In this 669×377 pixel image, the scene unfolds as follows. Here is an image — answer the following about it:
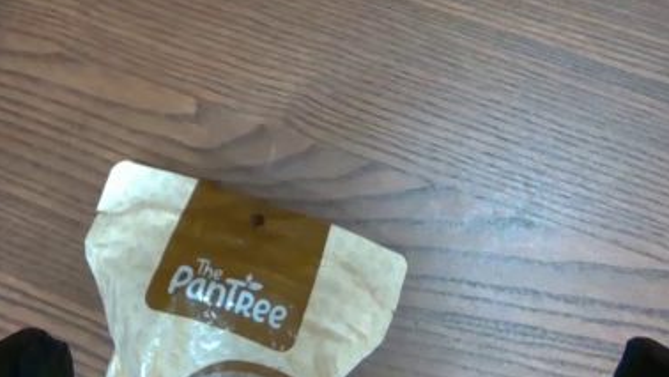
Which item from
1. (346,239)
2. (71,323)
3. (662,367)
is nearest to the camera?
(662,367)

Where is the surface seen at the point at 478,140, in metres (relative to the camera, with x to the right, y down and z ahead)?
(0.075, -0.025, 0.299)

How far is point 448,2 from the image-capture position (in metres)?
0.305

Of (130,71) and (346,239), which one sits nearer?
(346,239)

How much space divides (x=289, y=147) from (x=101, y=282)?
11.2cm

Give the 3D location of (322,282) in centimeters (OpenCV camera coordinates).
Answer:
(-0.5, 4.3, 26.8)

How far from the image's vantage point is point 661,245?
29.0 cm

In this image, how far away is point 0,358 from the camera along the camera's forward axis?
82mm

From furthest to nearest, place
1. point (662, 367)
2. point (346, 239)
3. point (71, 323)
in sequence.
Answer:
point (71, 323) → point (346, 239) → point (662, 367)

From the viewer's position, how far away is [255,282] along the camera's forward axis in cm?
25.7

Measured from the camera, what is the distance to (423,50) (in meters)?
0.304

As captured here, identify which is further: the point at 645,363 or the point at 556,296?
the point at 556,296

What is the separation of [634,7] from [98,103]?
293mm

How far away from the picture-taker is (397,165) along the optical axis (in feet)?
0.985

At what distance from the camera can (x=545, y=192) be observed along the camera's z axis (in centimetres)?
29.5

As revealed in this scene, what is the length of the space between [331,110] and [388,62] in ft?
0.130

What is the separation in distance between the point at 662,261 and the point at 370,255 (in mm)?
148

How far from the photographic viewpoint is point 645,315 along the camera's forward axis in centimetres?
28.8

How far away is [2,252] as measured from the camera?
0.308 m

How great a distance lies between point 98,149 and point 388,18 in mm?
172

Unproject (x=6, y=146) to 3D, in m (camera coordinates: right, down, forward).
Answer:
(-0.179, -0.023, 0.312)

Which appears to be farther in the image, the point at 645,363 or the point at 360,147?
the point at 360,147

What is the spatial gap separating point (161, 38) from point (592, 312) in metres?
0.267
